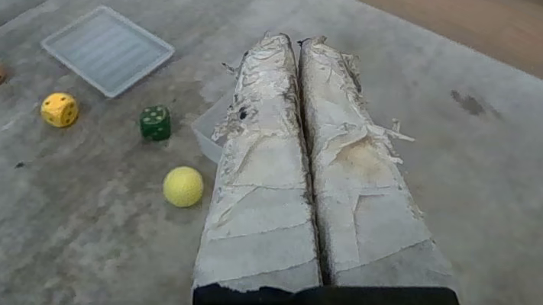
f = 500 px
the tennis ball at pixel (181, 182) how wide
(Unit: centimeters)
That'd be about 6.3 centimeters.
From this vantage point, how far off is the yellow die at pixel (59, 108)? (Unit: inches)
The yellow die at pixel (59, 108) sits about 36.4 inches away.
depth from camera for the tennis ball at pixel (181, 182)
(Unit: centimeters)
Estimated at 79.2 centimeters.
